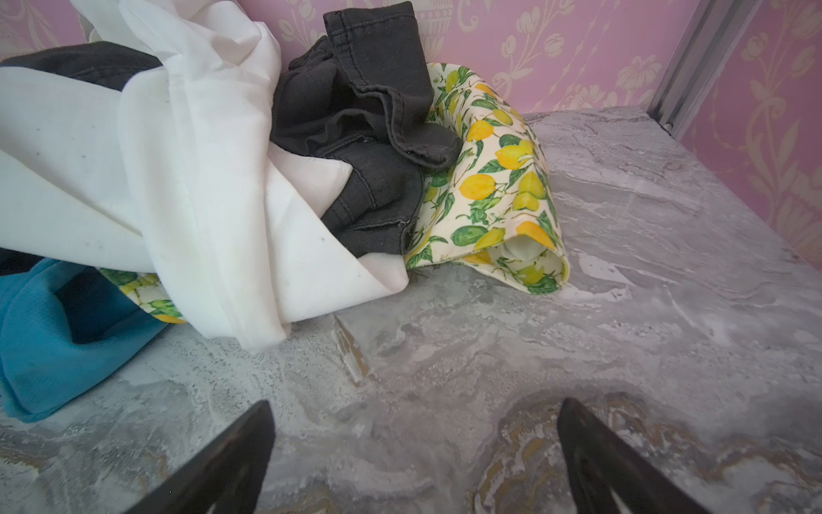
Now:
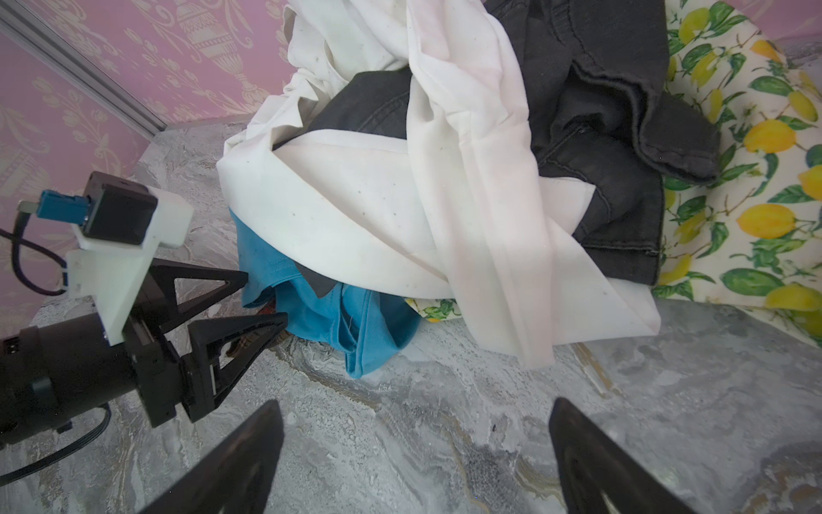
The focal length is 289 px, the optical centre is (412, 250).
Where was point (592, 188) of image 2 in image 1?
[349, 167]
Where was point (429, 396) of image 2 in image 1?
[138, 430]
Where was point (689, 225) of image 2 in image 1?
[439, 206]
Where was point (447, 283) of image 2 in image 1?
[142, 239]
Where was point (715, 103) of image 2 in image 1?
[459, 122]
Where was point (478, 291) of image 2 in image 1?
[179, 244]
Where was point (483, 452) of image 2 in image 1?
hidden
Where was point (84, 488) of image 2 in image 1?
out of view
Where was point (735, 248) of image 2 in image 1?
[459, 210]
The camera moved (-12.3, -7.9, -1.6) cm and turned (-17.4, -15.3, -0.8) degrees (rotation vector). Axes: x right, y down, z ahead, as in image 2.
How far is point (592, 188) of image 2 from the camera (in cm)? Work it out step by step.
Match in image 1: (349, 167)
Lens distortion: small
Corrected for the turn = (349, 167) rotated by (17.4, 15.3, 0.8) degrees = (426, 62)
Parallax in x = 426 − 592 = -166 px
Pixels from centre = 426 − 412 = 14 px
Depth = (focal length × move right − pixels from centre × move ahead) / parallax = (289 × (-12.3) − 14 × (-1.6)) / (-166) = (-3554.7 − (-22.4)) / (-166) = -3532.3 / (-166) = 21.3 cm
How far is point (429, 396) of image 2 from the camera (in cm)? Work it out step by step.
Match in image 1: (138, 430)
Lens distortion: small, but non-square pixels can throw off triangulation
Depth ≈ 24.3 cm
